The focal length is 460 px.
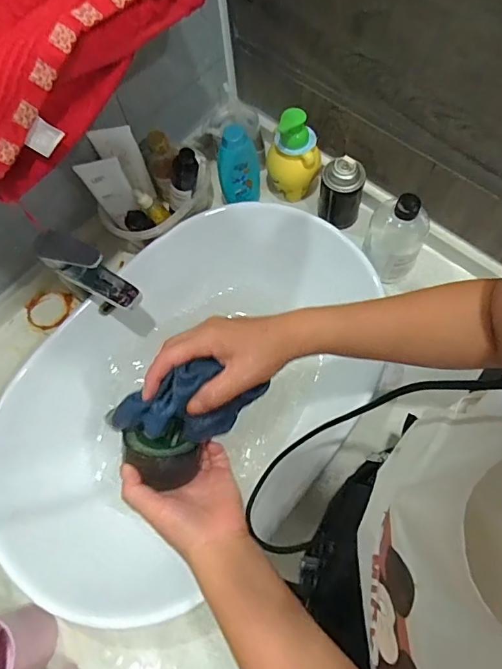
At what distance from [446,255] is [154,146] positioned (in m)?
0.474

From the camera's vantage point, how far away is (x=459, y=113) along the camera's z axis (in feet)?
1.621

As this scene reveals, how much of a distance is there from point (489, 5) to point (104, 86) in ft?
1.233

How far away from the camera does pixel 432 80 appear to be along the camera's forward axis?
1.599 ft

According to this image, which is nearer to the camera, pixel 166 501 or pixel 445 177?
pixel 166 501

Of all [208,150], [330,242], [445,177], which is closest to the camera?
[445,177]

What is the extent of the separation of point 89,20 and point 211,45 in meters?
0.356

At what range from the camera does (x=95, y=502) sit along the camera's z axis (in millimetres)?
647

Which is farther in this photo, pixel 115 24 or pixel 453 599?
pixel 115 24

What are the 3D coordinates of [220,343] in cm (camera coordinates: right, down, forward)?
(-2.5, 0.6, 39.3)

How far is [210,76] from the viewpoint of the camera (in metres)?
0.734

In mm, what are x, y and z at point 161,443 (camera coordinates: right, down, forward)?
(-83, 101, 447)

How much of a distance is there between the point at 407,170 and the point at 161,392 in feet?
1.577

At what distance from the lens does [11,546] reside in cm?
57.0

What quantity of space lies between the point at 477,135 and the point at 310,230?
0.253m

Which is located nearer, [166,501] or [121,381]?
[166,501]

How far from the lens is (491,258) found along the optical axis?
64.9 centimetres

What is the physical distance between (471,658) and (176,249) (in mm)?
579

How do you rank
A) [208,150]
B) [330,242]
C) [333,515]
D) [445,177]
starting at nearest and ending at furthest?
[333,515] → [445,177] → [330,242] → [208,150]

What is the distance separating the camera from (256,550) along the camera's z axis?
40.4 cm

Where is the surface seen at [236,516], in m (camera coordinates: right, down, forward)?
(-0.012, 0.158, 0.424)

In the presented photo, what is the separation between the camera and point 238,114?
2.438 ft

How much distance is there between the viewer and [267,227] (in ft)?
2.200
